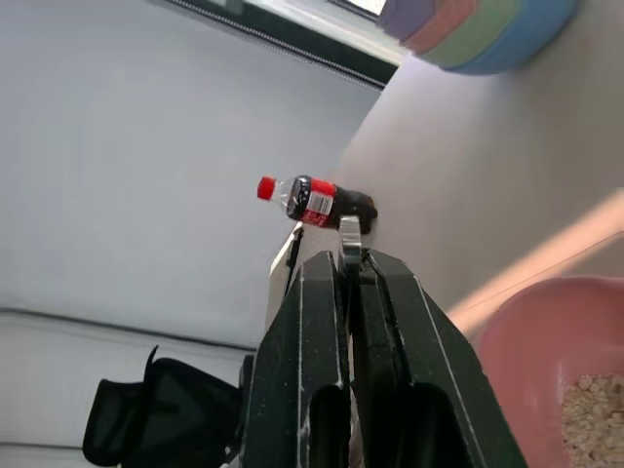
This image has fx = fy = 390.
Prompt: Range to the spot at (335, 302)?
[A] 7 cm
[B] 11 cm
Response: [A] 7 cm

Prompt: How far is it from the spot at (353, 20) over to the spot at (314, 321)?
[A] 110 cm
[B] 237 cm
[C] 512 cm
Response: [A] 110 cm

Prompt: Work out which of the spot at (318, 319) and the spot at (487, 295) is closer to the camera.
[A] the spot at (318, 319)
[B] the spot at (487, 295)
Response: [A] the spot at (318, 319)

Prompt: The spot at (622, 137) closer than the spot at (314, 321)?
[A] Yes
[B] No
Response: [B] No

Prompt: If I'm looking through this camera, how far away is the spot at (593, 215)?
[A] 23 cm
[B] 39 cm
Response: [A] 23 cm

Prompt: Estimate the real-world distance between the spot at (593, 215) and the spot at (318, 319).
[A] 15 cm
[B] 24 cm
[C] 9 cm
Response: [B] 24 cm

